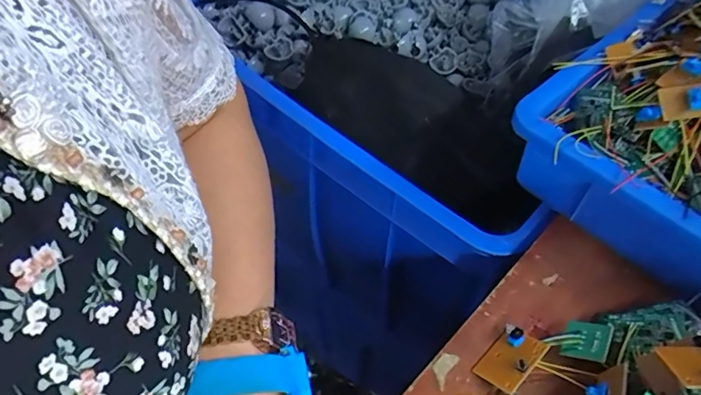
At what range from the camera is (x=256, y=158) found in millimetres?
360

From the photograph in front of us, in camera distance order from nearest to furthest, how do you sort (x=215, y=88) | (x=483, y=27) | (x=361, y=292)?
(x=215, y=88) → (x=361, y=292) → (x=483, y=27)

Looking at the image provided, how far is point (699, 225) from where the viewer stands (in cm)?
31.9

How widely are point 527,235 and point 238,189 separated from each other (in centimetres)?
23.7

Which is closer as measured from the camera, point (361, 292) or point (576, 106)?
point (576, 106)

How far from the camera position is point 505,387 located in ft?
1.03

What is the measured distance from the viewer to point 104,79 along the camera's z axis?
18.9cm

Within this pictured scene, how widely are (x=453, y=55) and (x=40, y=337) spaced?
0.63m

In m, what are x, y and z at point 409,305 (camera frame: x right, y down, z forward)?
(0.071, 0.128, 0.594)

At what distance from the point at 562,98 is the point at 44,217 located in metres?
0.38

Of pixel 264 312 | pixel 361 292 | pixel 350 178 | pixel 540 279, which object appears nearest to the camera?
pixel 264 312

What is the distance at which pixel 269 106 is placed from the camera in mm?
524

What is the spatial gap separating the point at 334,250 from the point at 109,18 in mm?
472

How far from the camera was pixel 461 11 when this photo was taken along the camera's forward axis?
783 millimetres

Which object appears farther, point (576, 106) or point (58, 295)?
point (576, 106)

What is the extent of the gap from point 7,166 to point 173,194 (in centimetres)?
7.1

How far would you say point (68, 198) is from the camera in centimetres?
16.9

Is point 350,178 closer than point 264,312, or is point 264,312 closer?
point 264,312

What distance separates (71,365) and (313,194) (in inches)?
16.50

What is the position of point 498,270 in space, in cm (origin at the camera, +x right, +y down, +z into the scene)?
(12.9, 6.3, 43.1)

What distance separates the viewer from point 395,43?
0.69 meters

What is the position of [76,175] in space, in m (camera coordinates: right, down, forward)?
(-0.089, -0.007, 0.169)

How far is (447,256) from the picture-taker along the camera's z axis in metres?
0.46
